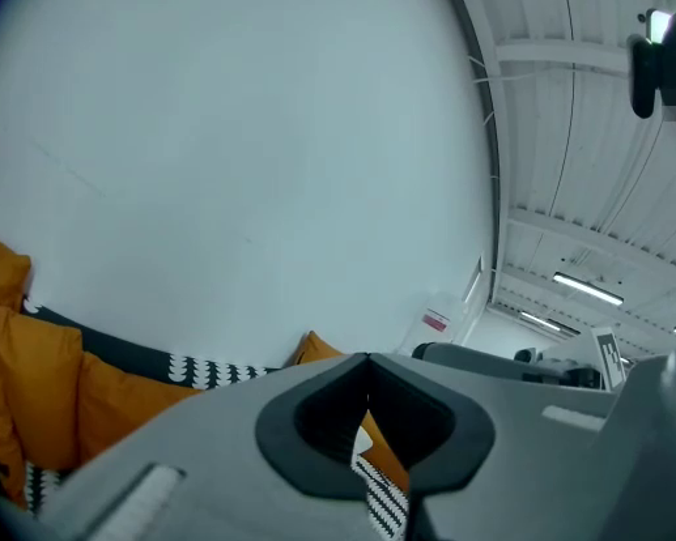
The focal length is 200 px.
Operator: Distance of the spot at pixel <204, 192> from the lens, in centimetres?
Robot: 43.2
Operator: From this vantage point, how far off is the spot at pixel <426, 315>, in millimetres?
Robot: 1397
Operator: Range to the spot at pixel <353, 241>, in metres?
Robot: 0.802
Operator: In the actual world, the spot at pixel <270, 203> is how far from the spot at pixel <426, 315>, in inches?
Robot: 52.4
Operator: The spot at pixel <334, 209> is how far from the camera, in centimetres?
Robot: 68.7
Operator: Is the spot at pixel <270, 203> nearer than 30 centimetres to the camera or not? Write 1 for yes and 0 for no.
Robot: 0
